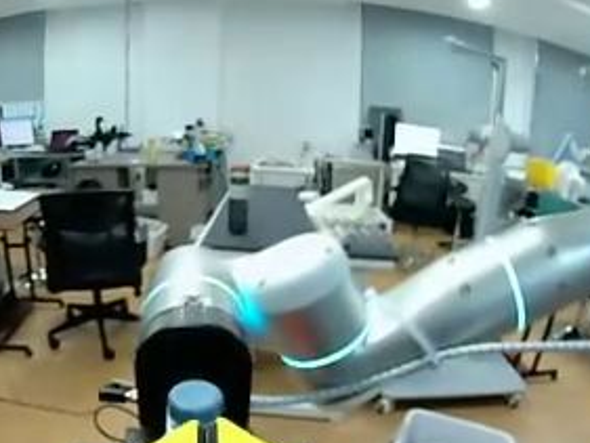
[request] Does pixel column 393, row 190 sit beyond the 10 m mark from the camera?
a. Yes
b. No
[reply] b.
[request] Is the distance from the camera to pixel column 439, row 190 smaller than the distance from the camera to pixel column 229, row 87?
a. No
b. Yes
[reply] b.
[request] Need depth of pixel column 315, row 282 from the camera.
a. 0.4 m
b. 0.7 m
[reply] a.
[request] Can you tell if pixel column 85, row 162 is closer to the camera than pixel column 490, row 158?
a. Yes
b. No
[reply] b.
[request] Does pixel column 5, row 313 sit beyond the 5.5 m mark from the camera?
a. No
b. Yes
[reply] a.
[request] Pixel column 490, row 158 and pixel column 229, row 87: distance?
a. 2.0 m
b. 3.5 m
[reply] b.
